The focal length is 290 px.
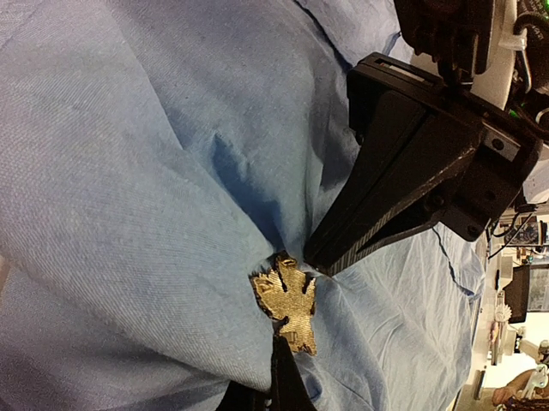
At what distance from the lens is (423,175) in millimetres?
97

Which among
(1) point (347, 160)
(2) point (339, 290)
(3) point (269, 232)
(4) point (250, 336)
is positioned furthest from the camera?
(1) point (347, 160)

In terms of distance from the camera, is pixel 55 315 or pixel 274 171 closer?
pixel 55 315

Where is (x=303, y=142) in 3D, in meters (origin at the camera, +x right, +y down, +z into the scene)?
(0.016, -0.025, 0.125)

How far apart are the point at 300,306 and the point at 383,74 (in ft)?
0.38

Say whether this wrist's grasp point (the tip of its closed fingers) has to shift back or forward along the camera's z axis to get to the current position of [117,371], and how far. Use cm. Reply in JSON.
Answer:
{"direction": "back", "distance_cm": 2.2}

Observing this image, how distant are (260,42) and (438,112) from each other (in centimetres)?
8.3

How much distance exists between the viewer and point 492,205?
0.12 m

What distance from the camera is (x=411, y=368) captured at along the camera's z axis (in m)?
0.22

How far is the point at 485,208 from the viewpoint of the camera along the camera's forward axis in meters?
0.12

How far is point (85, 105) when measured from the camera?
65mm

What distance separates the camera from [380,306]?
18.1 cm

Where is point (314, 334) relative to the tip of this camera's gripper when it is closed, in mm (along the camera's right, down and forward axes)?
(23, 12, 36)

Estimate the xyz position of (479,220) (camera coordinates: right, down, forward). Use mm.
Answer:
(111, 10, 123)

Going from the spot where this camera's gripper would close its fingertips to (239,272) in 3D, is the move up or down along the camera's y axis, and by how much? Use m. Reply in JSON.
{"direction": "up", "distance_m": 0.029}

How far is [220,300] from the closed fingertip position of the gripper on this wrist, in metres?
0.03

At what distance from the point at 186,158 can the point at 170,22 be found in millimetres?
58

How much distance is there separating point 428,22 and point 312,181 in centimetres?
8.4

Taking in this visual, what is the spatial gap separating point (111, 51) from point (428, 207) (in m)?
0.15

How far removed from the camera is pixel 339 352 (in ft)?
0.43

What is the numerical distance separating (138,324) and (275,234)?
0.06 meters

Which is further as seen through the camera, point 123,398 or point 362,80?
point 362,80

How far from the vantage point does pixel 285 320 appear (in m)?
0.11

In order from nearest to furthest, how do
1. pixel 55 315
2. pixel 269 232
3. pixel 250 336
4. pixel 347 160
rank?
pixel 55 315 → pixel 250 336 → pixel 269 232 → pixel 347 160

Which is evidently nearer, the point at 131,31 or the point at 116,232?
the point at 116,232

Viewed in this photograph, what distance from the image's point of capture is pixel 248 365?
72 millimetres

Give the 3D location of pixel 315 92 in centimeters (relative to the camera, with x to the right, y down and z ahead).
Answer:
(2.4, -5.4, 13.7)
